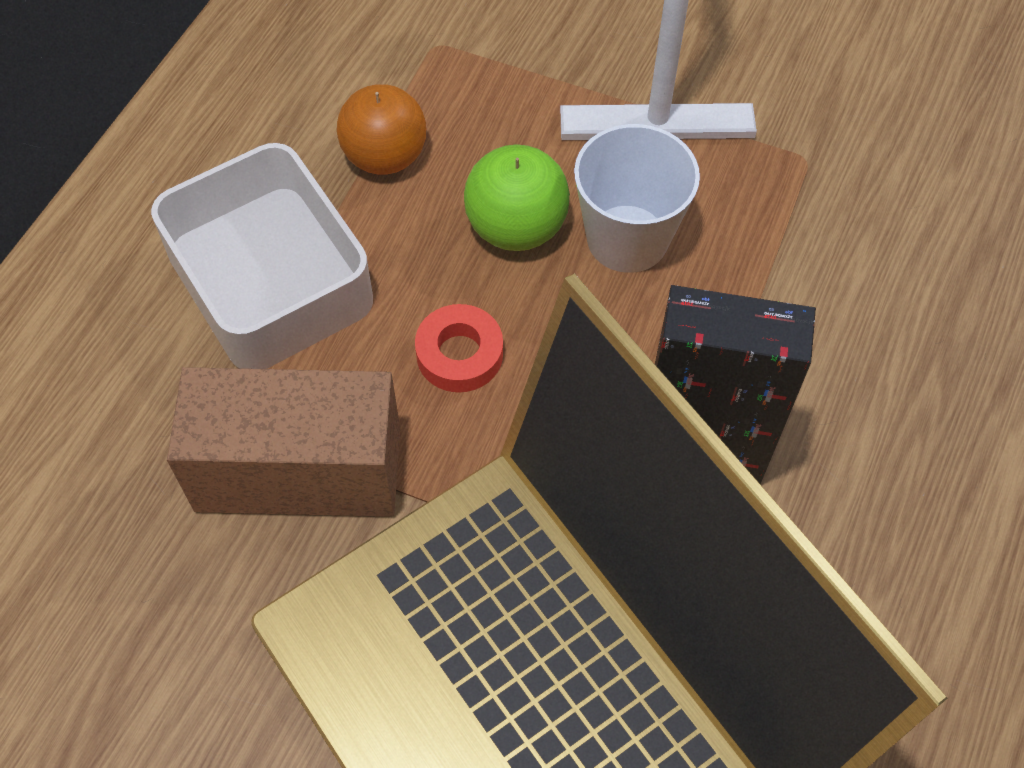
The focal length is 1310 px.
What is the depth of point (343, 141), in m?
1.025
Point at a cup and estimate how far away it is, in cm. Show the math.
Location: (634, 190)
Edges: (595, 257), (659, 128)
Apparent size = sqrt((659 - 595)^2 + (257 - 128)^2) = 144 px
Actual size: about 10.9 cm
Distance = focal length * actual size / apparent size = 1310 * 10.9 / 144 = 99.2 cm
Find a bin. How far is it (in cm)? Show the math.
Location: (264, 255)
Edges: (220, 165), (313, 343)
Apparent size = sqrt((313 - 220)^2 + (343 - 165)^2) = 201 px
Actual size: about 15.7 cm
Distance = focal length * actual size / apparent size = 1310 * 15.7 / 201 = 102.3 cm
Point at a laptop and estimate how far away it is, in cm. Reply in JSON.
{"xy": [595, 601], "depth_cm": 87.5}
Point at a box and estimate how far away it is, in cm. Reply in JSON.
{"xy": [286, 441], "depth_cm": 84.9}
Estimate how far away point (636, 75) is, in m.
1.117
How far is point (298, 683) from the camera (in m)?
0.848
